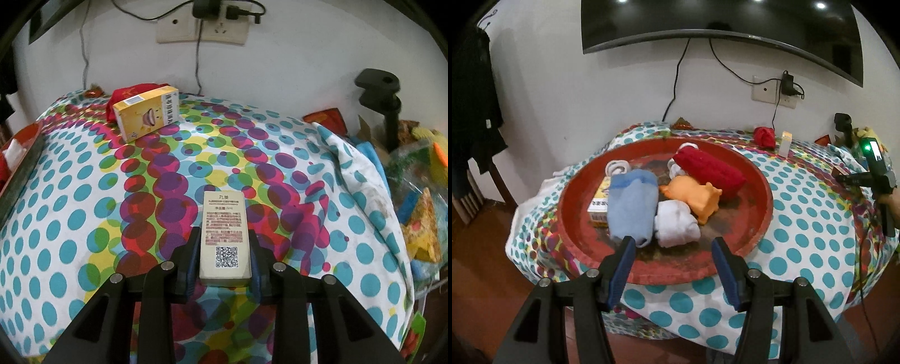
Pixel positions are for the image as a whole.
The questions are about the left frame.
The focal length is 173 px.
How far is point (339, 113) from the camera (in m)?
0.231
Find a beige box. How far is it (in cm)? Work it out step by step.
Position in the image: (225, 235)
Edges: (200, 238), (249, 238)
Size in pixels = 249 − 200 = 49 px
True size ≈ 2.9 cm
Distance = focal length × true size ÷ size in pixels = 173 × 2.9 ÷ 49 = 10.2 cm
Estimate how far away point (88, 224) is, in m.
0.120
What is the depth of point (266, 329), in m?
0.085
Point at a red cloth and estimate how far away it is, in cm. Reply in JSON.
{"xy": [123, 93], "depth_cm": 19.4}
